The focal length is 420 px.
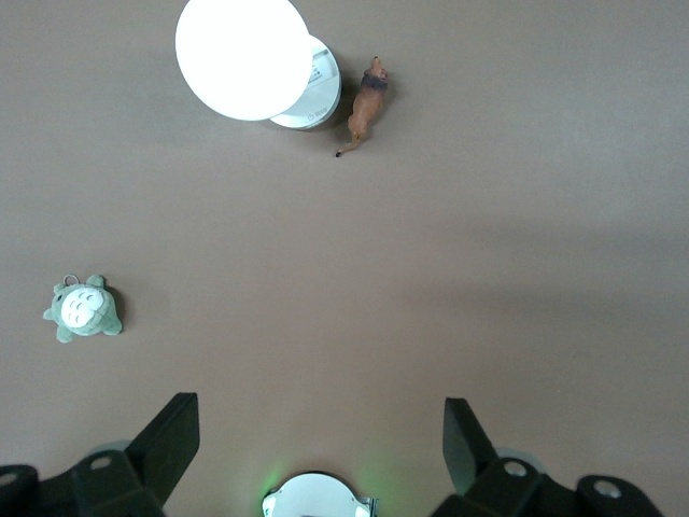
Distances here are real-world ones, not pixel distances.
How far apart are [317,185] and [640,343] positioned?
1.776 feet

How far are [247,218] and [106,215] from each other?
0.221m

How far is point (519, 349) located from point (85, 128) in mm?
730

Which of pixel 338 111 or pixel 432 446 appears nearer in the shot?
pixel 338 111

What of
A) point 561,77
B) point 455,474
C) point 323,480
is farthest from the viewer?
point 323,480

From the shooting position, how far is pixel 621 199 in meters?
0.580

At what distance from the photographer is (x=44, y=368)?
70.8 centimetres

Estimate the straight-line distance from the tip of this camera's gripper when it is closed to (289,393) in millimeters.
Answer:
553

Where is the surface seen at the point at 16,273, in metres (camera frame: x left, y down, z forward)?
(0.534, 0.016, 0.667)

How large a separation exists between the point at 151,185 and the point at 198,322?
223 mm

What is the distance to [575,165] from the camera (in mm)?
574

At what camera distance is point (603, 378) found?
25.41 inches

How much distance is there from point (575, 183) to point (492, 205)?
0.382ft

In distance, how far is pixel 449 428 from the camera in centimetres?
14.3

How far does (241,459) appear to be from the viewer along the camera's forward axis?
726 mm

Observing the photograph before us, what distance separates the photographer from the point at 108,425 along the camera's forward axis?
0.730m

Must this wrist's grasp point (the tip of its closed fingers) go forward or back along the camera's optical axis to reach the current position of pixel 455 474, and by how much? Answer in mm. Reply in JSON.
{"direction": "back", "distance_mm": 31}

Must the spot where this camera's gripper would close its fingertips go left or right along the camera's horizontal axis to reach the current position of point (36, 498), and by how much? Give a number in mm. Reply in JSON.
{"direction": "left", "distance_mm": 63}

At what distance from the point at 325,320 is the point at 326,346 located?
0.044 meters

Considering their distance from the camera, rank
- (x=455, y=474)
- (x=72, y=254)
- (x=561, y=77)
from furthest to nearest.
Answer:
(x=72, y=254)
(x=561, y=77)
(x=455, y=474)

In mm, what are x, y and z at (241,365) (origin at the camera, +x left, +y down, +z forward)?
(174, 168, 682)

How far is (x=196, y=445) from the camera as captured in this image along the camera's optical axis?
0.488ft

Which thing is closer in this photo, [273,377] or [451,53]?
[451,53]

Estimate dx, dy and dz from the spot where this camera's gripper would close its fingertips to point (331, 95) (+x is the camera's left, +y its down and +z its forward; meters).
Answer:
(0.012, -0.280, 0.376)

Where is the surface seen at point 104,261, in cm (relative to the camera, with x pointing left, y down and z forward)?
(38.3, -0.3, 65.3)

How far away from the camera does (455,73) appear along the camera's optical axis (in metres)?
0.556
